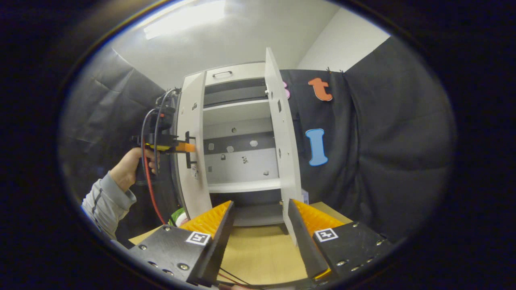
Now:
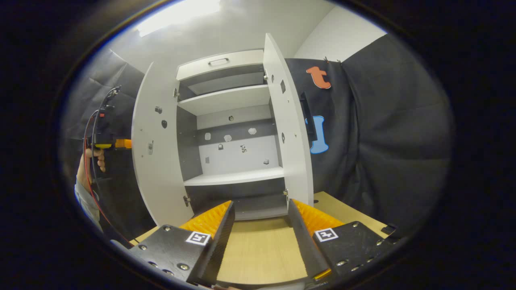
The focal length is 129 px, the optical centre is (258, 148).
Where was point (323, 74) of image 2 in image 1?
[325, 85]
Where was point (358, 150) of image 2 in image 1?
[357, 162]
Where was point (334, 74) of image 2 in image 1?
[336, 85]
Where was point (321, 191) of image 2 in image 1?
[319, 201]
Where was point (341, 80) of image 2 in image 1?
[343, 91]
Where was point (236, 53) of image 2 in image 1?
[240, 66]
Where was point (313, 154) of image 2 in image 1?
[310, 166]
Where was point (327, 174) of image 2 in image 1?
[325, 185]
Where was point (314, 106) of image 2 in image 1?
[314, 119]
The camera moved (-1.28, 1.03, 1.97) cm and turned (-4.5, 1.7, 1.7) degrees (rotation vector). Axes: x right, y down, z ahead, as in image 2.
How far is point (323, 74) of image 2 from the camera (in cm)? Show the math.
In image 1: (325, 85)
Lens distortion: too large to triangulate
Depth by eye ≈ 48.8 cm
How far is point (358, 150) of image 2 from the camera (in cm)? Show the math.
In image 1: (357, 162)
Lens distortion: too large to triangulate
Depth by eye ≈ 49.4 cm
